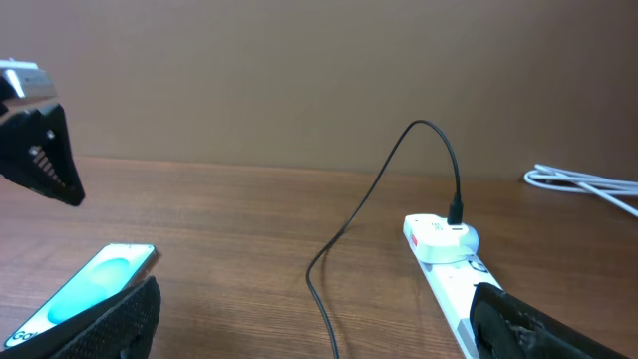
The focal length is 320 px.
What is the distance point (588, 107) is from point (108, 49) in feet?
2.841

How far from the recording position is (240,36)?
0.565m

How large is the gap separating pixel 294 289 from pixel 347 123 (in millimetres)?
351

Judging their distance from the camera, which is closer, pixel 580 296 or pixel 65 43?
pixel 580 296

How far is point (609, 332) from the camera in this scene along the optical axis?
0.302 m

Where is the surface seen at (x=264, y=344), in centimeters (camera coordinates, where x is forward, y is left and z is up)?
(29.0, 4.6, -15.0)

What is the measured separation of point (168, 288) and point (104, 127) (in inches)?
19.25

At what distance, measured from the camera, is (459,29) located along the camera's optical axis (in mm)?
519

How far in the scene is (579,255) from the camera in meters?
0.405

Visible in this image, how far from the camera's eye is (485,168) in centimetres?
61.2

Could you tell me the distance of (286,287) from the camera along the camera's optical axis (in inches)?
13.97

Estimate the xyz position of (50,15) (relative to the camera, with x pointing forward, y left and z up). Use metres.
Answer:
(0.589, 0.488, 0.300)

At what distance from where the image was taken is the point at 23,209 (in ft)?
1.650

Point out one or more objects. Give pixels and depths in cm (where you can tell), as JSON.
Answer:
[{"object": "socket", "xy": [452, 261], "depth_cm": 35.0}, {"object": "charger cable", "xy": [336, 236]}]

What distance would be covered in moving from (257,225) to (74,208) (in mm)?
301

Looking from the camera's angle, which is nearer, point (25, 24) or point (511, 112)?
point (511, 112)

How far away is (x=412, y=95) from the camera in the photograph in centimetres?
57.2

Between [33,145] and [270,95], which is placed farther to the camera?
[270,95]
